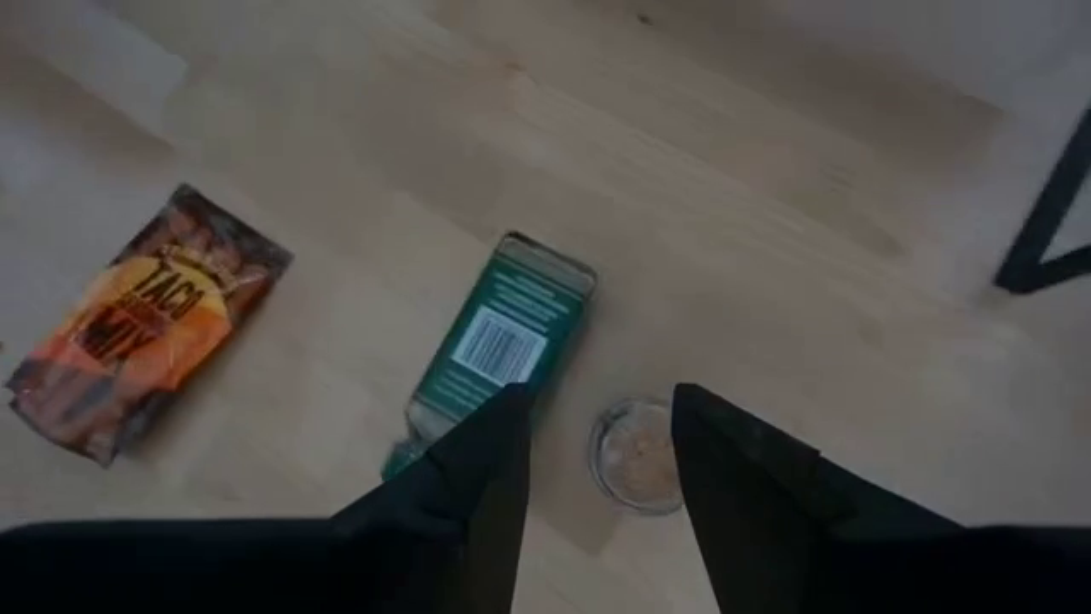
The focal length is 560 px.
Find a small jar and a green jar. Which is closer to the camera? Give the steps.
Small jar: at (640, 456), depth: about 23.2 cm
Green jar: at (495, 348), depth: about 20.4 cm
Depths: 20.4 < 23.2
Closer: green jar
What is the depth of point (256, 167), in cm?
28.5
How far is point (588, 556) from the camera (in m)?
0.23
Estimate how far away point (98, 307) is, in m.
0.26
